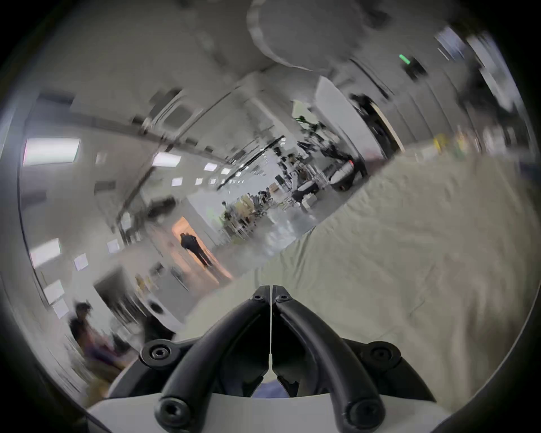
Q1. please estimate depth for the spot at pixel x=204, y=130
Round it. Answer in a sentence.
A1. Seen from the camera, the spot at pixel x=204, y=130 lies at a depth of 593 centimeters.

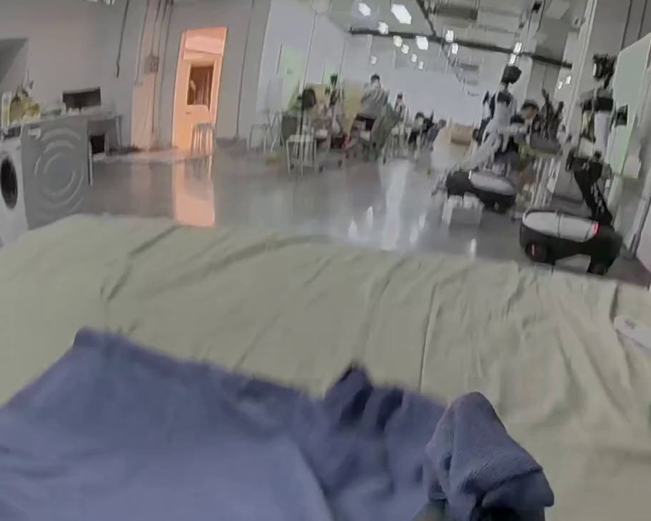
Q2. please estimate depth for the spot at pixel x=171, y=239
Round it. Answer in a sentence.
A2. Seen from the camera, the spot at pixel x=171, y=239 lies at a depth of 108 centimeters.

